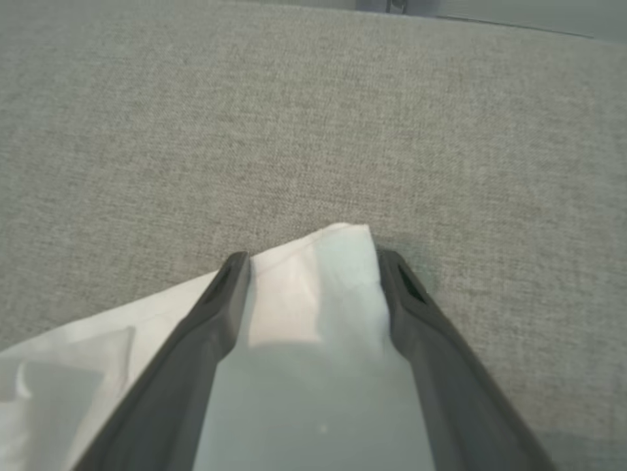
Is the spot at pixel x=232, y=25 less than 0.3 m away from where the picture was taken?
yes
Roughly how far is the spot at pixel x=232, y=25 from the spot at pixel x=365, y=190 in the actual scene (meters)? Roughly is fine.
approx. 0.10 m
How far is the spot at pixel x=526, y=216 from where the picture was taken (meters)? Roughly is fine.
approx. 0.11 m
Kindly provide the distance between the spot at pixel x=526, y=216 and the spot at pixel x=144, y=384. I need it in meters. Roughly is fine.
approx. 0.12 m
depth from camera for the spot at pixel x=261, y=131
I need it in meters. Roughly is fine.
approx. 0.12 m
